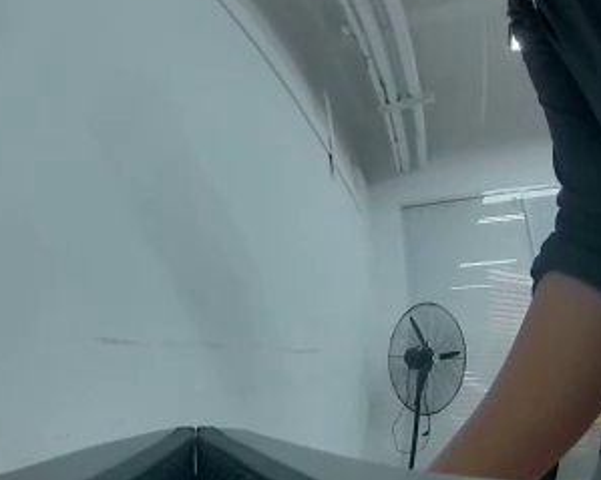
- How far from the camera would you say the spot at (23, 129) is (feet)? Round it. Reply in plain English.
- The spot at (23, 129) has a depth from the camera of 1 ft.
- Does the camera see the spot at (449, 133) at a greater distance than the standing fan? Reply YES or NO.
- YES
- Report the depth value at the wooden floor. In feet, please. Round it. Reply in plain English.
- I can't find the wooden floor in this picture.
